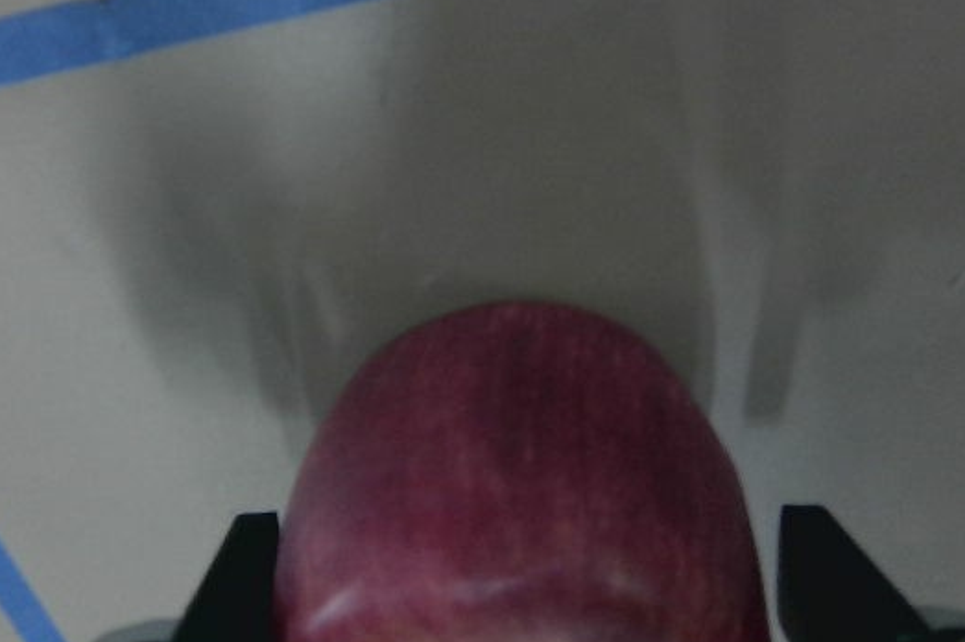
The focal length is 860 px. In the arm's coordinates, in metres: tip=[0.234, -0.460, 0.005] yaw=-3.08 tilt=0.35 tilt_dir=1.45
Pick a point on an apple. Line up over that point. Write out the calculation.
Apple: pixel (517, 497)
Going straight down, the gripper lands at: (525, 500)
Offset right in the picture ≈ -0.002 m
Offset up in the picture ≈ 0.039 m
Picture right, in the arm's axes = (cos(yaw), sin(yaw)) = (cos(-3.08), sin(-3.08)) = (-0.998, -0.062)
Picture up, in the arm's axes = (-sin(yaw), cos(yaw)) = (0.062, -0.998)
Move = offset right × picture right + offset up × picture up = -0.002 × (-0.998, -0.062) + 0.039 × (0.062, -0.998) = (0.004, -0.039) m
New position = tip + move = (0.234, -0.460) + (0.004, -0.039) = (0.238, -0.499) m
Distance to move = √(0.004² + (-0.039)²) = 0.039 m
Lined up already (within 0.02 m)? 0.039 ≥ 0.02, so no
